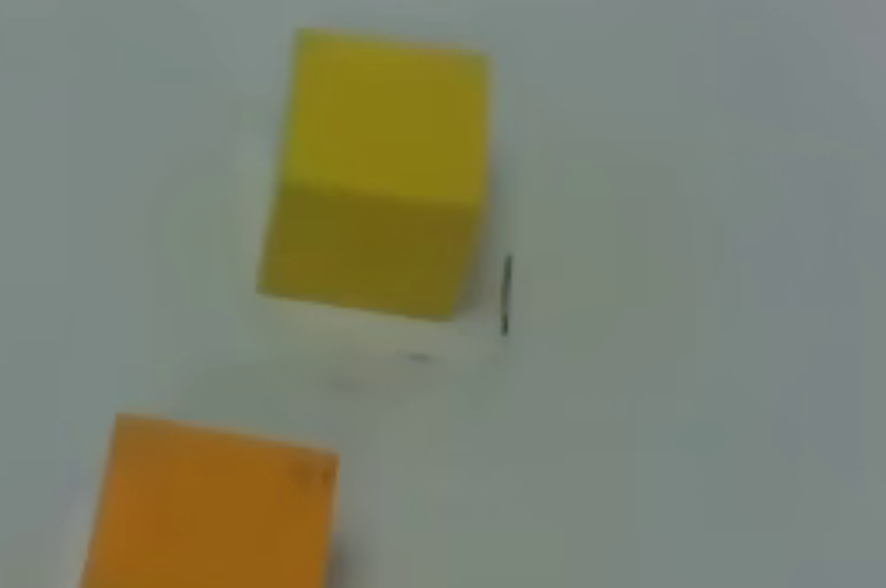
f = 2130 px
[request] Quick check: width of the yellow cube near (376, 169), in cm? Return JSON.
[reply] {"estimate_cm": 4.1}
[request] Check which of the yellow cube near (376, 169) and the orange cube near (211, 579) is farther from the camera. Return JSON.
[reply] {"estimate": "yellow cube"}
